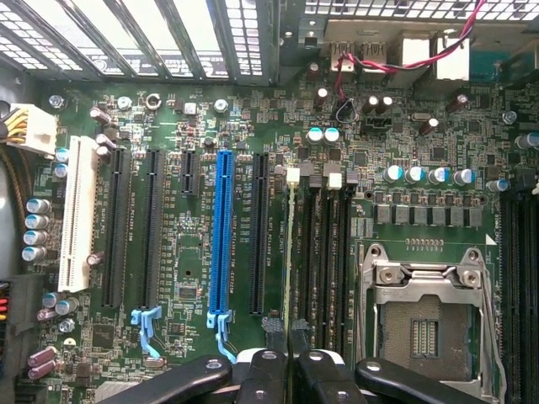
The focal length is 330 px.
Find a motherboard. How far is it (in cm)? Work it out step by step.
Position in the image: (223, 218)
Edges: (44, 242), (502, 234)
Span in pixels = √((502 − 44)² + (242 − 234)²) = 458 px
Physical span ≈ 26.7 cm
Distance = focal length × physical span / span in pixels = 330 × 26.7 / 458 = 19.2 cm
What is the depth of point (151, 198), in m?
0.190
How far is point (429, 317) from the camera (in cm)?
18.5
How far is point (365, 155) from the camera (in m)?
0.195
